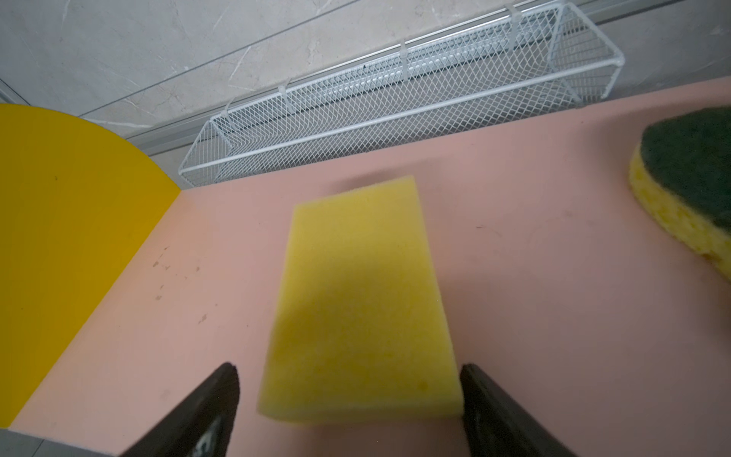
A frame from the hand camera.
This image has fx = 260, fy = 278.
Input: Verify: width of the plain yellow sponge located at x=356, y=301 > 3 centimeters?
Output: yes
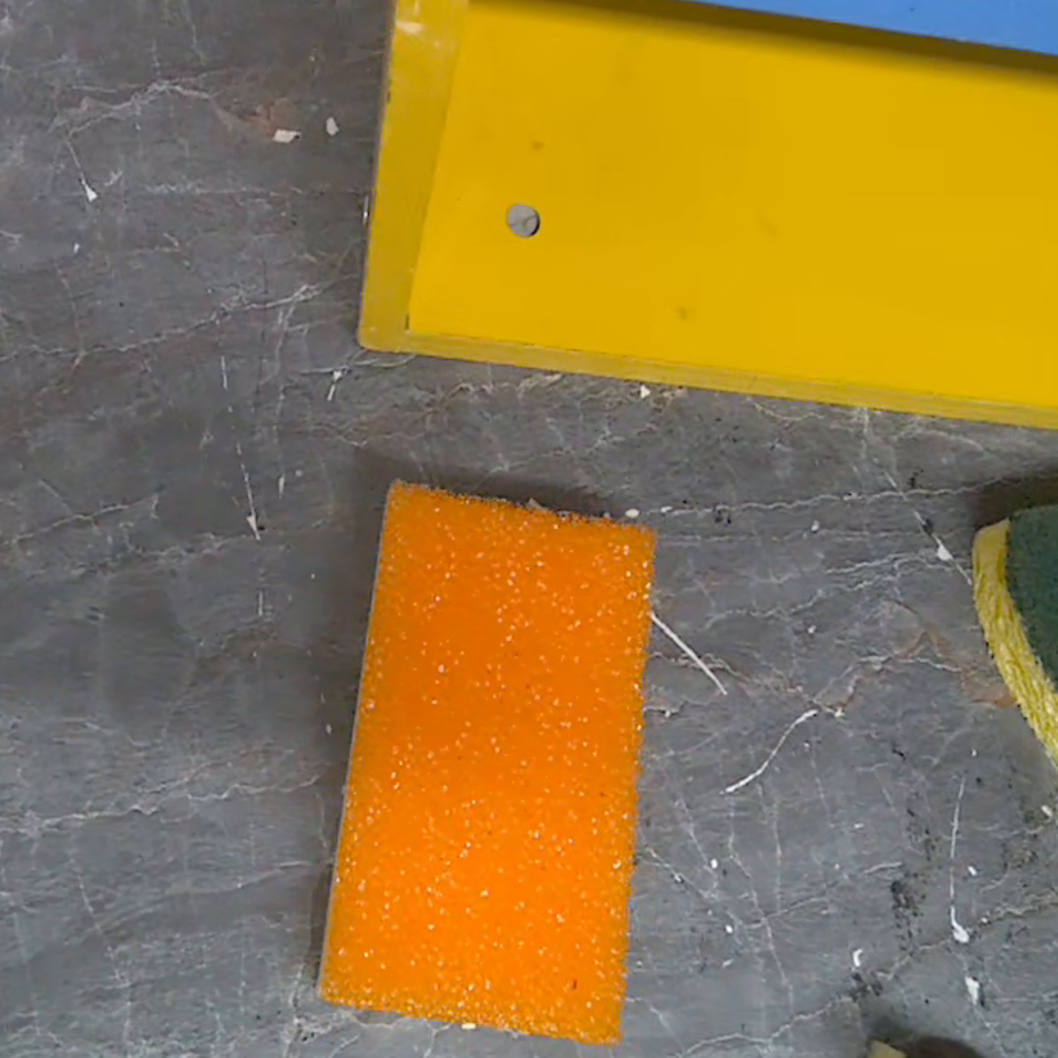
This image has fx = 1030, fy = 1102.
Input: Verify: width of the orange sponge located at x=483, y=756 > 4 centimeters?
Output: yes
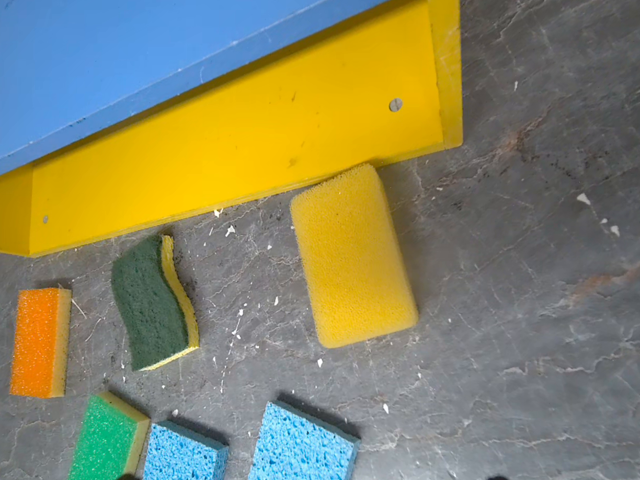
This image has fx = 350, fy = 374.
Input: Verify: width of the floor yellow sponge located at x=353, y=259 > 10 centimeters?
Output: no
